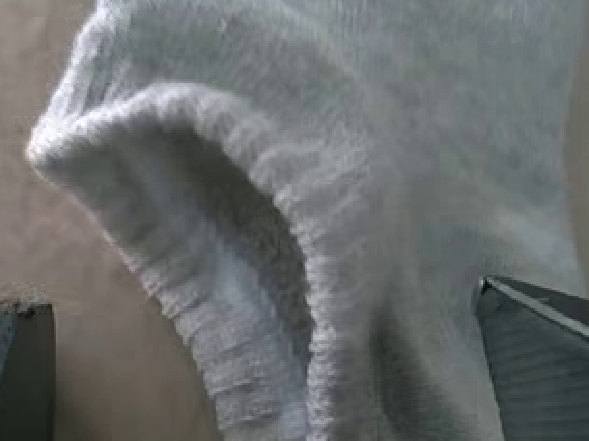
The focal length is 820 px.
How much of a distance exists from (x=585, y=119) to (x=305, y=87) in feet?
0.22

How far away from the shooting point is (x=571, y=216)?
139 millimetres

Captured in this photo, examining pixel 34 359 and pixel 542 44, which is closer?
pixel 34 359

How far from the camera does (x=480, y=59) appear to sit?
0.477 feet

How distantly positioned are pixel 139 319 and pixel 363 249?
0.03 metres

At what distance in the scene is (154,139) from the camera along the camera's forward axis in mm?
105

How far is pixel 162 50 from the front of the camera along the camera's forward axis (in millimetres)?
109

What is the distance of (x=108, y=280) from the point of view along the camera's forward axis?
0.10 metres

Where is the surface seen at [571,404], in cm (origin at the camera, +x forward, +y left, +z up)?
(8.3, -2.7, -1.8)

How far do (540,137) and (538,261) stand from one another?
26 mm

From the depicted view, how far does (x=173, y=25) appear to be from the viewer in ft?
0.36

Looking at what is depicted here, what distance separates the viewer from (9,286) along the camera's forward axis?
0.10 m

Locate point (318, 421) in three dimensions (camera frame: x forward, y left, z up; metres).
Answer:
(0.100, -0.003, -0.024)

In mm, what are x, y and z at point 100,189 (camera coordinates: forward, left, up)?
(107, 26, 4)

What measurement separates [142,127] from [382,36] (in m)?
0.05

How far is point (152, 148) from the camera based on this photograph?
10.6 centimetres

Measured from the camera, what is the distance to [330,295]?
0.10 m

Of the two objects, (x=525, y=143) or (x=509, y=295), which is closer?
(x=509, y=295)

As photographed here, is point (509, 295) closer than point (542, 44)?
Yes

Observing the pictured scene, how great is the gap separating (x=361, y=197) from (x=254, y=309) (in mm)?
20

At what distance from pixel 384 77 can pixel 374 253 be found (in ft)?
0.13
